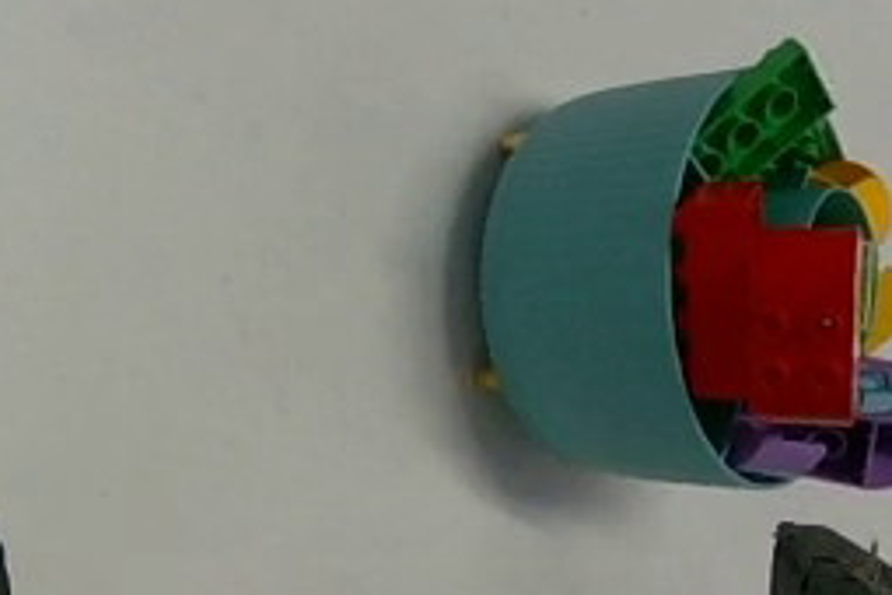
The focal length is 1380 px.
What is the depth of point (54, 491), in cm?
37.2
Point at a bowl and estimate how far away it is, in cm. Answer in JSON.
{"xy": [582, 299], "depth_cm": 45.1}
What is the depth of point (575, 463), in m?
0.509
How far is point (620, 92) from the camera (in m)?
0.486
